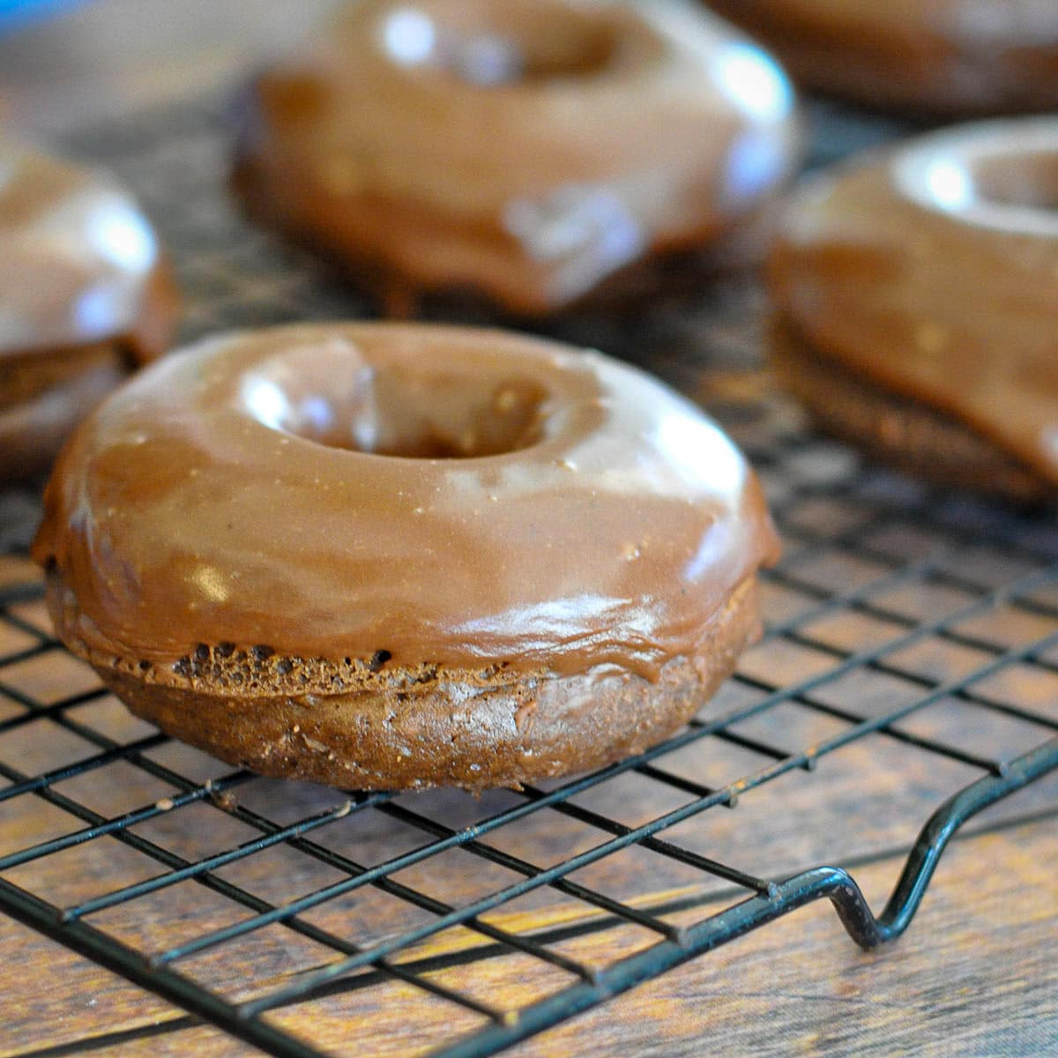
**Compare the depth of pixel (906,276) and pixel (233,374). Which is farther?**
pixel (906,276)

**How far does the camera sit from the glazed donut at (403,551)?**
25.1 centimeters

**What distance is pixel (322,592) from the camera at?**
24.9 centimeters

